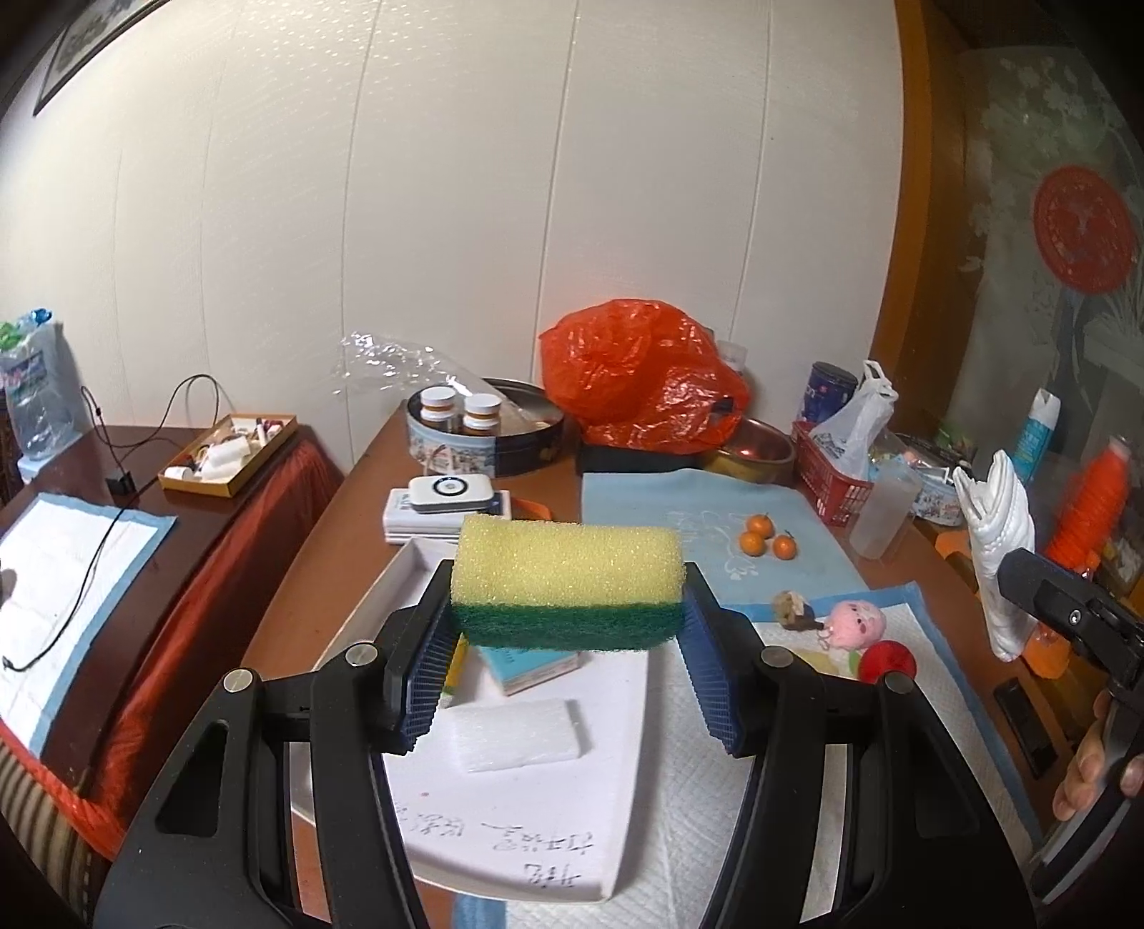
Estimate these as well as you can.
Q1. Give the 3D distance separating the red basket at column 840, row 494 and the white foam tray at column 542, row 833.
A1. 61.0 centimetres

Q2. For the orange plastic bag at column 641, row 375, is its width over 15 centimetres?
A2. yep

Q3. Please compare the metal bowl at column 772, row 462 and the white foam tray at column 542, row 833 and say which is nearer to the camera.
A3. the white foam tray

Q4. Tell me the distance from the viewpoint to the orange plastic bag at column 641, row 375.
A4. 62.0 centimetres

